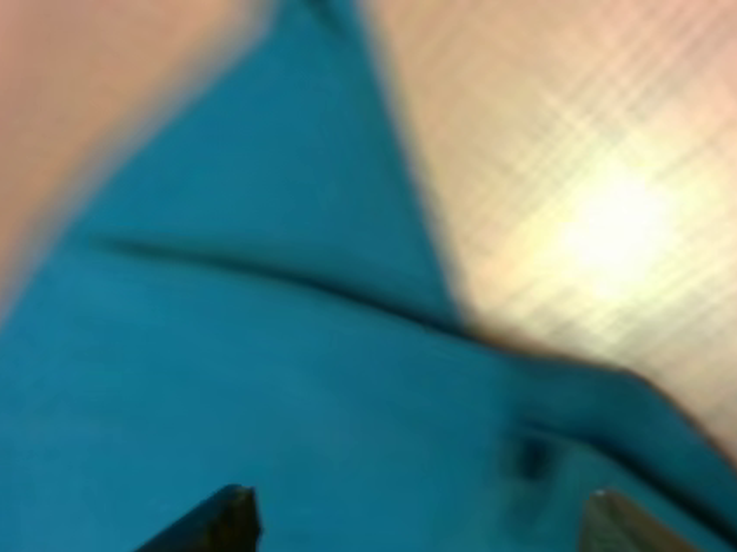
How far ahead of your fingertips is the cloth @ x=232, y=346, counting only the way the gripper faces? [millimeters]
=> 150mm
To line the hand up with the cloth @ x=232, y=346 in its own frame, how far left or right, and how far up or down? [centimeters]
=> Left: 8.4cm, then down: 4.8cm
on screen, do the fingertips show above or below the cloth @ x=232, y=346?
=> Below
